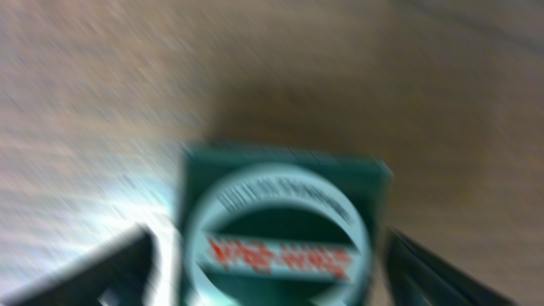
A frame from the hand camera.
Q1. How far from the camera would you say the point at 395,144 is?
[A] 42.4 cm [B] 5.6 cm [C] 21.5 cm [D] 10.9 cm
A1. D

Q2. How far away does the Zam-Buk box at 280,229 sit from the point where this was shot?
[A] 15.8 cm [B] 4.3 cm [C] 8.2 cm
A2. C

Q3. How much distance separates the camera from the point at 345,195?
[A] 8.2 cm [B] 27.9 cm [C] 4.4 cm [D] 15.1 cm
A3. A

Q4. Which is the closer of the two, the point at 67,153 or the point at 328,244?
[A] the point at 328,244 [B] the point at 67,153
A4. A

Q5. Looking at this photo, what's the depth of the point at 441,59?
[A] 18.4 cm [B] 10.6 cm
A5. B

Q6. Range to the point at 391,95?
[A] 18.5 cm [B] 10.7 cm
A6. B

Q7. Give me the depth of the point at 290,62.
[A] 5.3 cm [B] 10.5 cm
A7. B

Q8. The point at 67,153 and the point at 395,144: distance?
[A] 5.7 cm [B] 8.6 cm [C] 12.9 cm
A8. C

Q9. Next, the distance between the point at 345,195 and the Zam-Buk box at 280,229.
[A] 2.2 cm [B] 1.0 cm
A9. A

